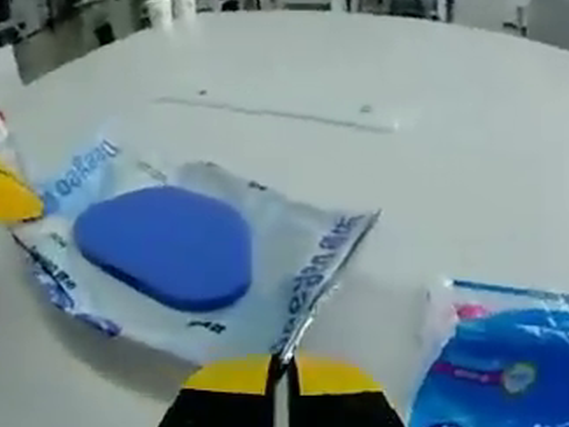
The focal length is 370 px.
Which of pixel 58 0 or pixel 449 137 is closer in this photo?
pixel 449 137

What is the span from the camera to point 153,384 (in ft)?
0.518

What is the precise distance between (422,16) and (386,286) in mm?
2740

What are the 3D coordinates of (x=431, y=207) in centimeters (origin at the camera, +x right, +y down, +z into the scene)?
(10.2, -0.3, 24.3)

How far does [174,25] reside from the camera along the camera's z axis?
0.854 metres

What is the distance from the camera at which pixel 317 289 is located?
0.490 ft

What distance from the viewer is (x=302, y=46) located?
574 mm

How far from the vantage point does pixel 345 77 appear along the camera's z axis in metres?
0.439

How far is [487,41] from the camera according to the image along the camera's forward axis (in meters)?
0.604

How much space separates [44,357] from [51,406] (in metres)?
0.033

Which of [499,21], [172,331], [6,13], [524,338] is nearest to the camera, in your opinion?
[524,338]

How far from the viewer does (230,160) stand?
0.307m

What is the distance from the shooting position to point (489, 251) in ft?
0.682

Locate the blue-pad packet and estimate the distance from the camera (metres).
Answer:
(541, 387), 0.121 metres

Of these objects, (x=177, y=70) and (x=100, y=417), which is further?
(x=177, y=70)

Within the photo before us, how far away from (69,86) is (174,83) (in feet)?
0.800

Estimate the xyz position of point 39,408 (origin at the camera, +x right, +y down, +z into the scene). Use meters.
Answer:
(-0.126, 0.104, 0.141)

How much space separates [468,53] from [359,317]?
54.9cm
